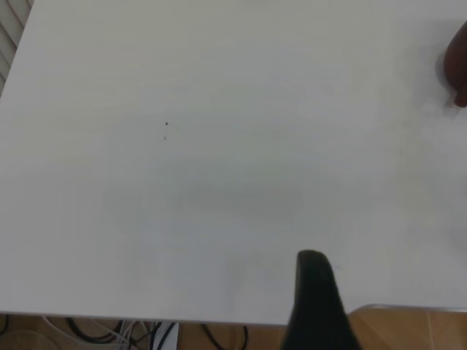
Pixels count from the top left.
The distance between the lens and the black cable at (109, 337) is 1368mm.
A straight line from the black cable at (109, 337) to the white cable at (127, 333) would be 56mm long.
